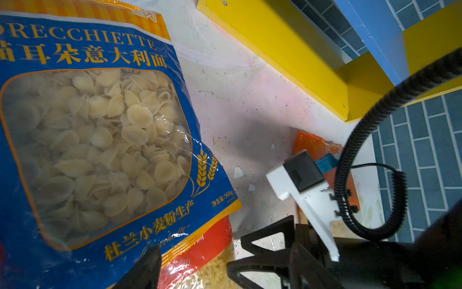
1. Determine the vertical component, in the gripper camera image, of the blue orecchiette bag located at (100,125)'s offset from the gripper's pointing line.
up by 4.9 cm
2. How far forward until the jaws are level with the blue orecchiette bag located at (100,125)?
roughly 7.4 cm
